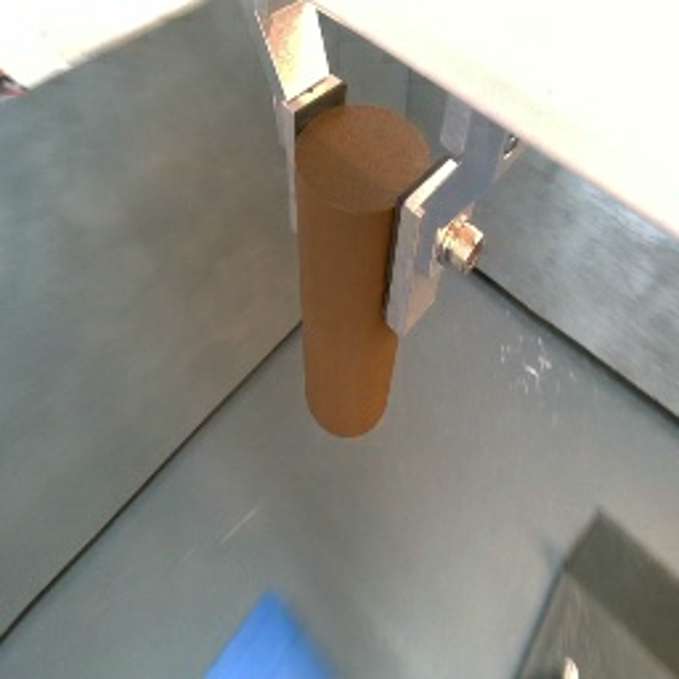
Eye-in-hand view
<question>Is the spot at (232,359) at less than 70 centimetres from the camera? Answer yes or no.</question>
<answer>Yes.</answer>
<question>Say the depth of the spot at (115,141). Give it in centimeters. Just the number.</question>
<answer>29.0</answer>
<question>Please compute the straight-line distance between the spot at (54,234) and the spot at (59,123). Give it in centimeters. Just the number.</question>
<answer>5.5</answer>
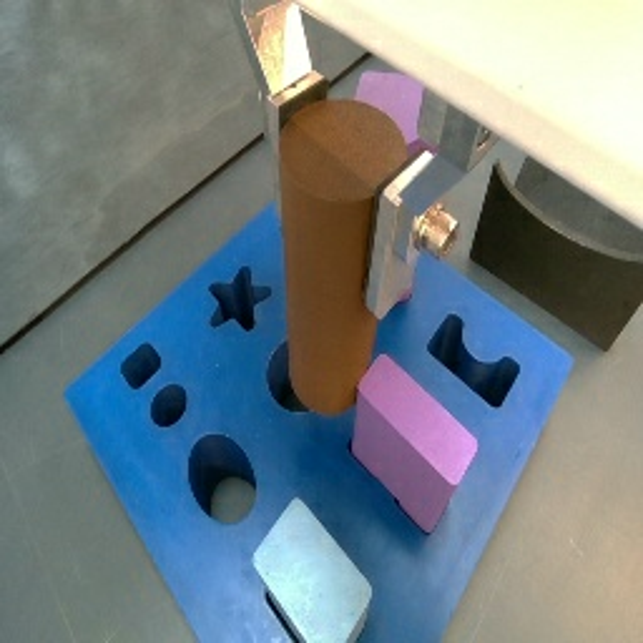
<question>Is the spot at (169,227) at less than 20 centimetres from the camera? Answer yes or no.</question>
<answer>No.</answer>
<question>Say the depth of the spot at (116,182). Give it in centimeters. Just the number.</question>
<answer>37.4</answer>
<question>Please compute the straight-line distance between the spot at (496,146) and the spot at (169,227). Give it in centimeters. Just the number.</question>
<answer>35.6</answer>
